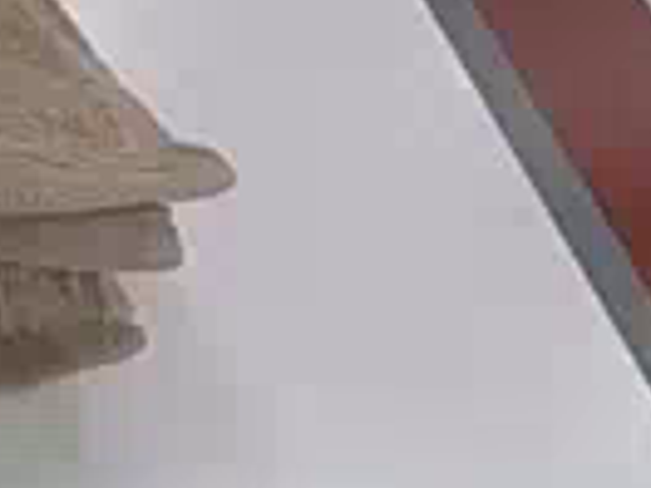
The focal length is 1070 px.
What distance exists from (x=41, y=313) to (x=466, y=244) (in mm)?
184

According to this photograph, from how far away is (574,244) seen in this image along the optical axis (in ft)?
6.835

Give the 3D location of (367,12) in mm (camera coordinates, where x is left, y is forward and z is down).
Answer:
(-16, 425, -93)

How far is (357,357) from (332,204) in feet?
0.180

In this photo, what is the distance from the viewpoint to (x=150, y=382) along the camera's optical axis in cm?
28.1

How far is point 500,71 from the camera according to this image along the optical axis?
221.8 centimetres

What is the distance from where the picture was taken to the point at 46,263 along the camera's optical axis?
0.248 m

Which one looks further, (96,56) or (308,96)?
(308,96)

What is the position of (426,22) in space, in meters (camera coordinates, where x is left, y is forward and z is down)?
(-0.042, 0.450, -0.094)

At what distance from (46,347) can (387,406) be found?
11.6 cm

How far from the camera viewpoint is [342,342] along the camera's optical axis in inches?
13.10

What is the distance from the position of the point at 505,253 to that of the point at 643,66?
2.466 metres

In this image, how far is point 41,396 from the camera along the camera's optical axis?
0.260 m

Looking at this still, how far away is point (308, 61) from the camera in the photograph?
0.387m

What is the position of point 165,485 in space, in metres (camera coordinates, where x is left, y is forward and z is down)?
(0.040, 0.270, 0.060)

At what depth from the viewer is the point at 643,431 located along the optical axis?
40.8cm

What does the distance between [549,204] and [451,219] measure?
173.3cm

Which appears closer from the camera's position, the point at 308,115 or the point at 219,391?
the point at 219,391

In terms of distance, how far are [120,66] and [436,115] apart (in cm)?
14.2

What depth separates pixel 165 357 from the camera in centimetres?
28.8

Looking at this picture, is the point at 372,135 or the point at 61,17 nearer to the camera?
the point at 61,17
